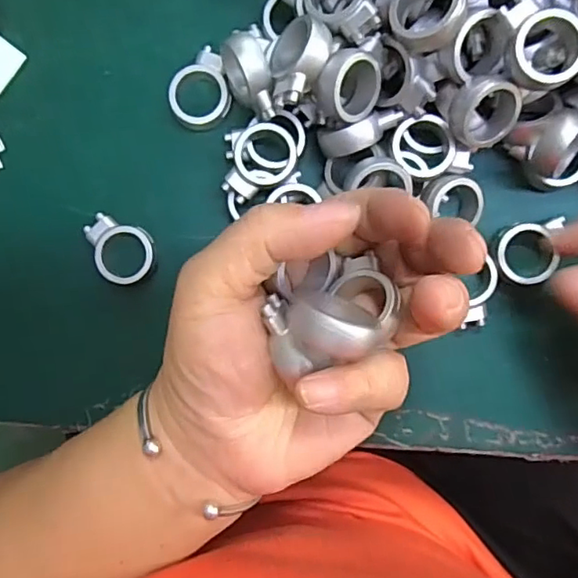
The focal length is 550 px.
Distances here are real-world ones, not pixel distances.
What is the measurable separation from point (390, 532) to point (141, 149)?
228 mm

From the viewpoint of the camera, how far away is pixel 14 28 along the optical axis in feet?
0.80

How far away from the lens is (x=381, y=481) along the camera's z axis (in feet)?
1.07

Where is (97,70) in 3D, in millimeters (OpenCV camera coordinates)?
(-87, -98, 245)

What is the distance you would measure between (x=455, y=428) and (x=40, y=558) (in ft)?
0.58

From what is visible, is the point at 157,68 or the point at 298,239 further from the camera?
the point at 157,68

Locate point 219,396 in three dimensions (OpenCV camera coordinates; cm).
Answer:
(-2.3, 3.5, 17.4)

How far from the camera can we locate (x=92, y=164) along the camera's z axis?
0.24 m

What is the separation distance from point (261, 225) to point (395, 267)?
2.19 inches

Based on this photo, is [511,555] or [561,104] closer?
[561,104]

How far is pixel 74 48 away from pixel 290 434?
7.59 inches

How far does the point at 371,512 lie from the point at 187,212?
194mm

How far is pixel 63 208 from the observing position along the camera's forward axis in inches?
9.62

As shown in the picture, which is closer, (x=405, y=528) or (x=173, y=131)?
(x=173, y=131)

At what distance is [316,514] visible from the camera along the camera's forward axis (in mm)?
298

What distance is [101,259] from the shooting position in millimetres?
236

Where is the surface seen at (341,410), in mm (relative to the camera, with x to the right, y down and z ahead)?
(15, 36, 162)

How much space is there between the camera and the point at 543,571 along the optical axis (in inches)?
13.03

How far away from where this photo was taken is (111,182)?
243mm

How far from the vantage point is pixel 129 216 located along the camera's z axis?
241 mm

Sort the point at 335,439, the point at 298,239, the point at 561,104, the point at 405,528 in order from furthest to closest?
the point at 405,528 → the point at 561,104 → the point at 335,439 → the point at 298,239

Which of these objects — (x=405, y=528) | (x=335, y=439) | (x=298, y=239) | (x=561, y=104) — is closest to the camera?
(x=298, y=239)
